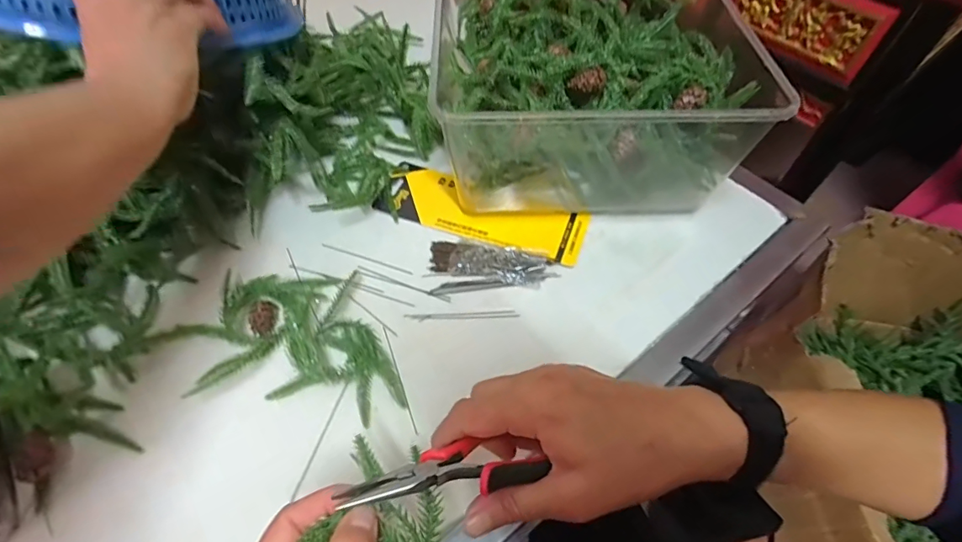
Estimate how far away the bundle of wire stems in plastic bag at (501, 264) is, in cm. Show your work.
Edges: (432, 273), (554, 273)
Physical size ≈ 11.9 cm
Size in the image = 554 - 432 = 122 px
Focal length ≈ 470 px
Distance = focal length * physical size / size in the image = 470 * 11.9 / 122 = 45.8 cm
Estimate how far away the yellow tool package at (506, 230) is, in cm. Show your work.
Edges: (392, 188), (583, 243)
Physical size ≈ 21.0 cm
Size in the image = sqrt((583 - 392)^2 + (243 - 188)^2) = 199 px
Distance = focal length * physical size / size in the image = 470 * 21.0 / 199 = 49.6 cm
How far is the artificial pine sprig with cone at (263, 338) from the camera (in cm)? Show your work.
Edges: (148, 339), (382, 343)
Physical size ≈ 19.7 cm
Size in the image = sqrt((382 - 148)^2 + (343 - 339)^2) = 234 px
Distance = focal length * physical size / size in the image = 470 * 19.7 / 234 = 39.6 cm
